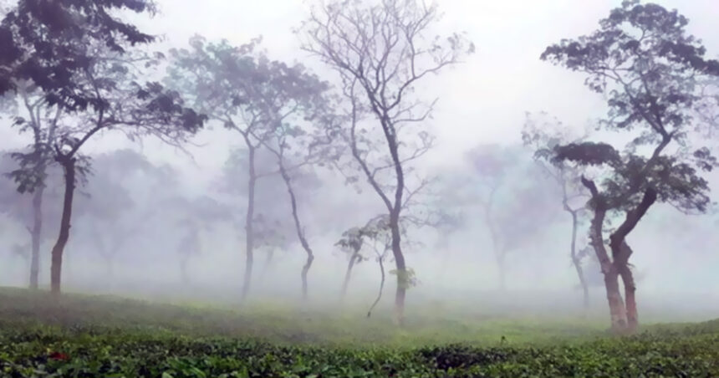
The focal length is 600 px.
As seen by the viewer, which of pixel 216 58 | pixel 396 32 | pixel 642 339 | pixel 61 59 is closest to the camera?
pixel 642 339

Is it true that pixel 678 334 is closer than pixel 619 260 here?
Yes

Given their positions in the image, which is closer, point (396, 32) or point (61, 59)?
point (61, 59)

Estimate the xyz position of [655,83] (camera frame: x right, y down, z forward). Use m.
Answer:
(14.45, -5.17, 29.41)

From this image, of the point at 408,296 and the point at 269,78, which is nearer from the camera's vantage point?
the point at 269,78

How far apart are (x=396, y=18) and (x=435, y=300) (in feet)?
109

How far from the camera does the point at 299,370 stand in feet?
25.9

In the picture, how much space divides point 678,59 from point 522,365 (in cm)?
2381

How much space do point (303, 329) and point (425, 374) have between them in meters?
20.7

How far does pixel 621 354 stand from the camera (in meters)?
11.7

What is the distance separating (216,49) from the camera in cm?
4519

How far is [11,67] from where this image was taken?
66.6 ft

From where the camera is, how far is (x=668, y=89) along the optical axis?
28562 mm

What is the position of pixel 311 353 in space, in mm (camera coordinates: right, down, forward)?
(-896, 3063, 11211)

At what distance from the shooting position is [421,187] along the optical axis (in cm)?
4062

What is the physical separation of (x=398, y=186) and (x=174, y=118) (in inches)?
541

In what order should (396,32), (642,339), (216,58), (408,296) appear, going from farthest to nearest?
(408,296) → (216,58) → (396,32) → (642,339)

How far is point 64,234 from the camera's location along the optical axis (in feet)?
87.6

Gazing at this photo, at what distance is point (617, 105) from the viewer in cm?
3039

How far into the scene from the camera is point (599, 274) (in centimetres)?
6412

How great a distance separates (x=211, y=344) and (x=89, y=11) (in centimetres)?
1506

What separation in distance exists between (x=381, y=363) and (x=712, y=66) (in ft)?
79.5

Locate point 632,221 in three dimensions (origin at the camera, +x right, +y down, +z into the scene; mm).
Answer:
(11945, 1408, 26312)
